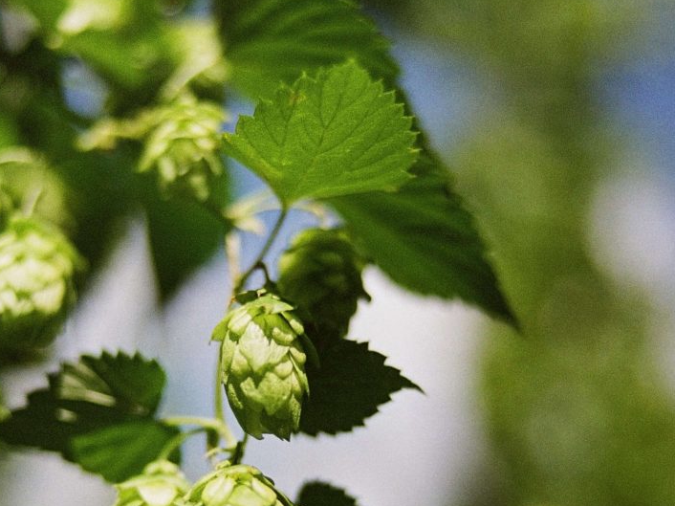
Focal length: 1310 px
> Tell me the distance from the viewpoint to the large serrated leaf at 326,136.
31.5 cm.
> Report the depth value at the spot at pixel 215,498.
29.0 cm.
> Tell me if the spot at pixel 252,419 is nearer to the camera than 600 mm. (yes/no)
Yes.
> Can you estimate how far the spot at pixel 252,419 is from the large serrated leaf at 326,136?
7.4 cm.
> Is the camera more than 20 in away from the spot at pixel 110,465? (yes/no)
No.
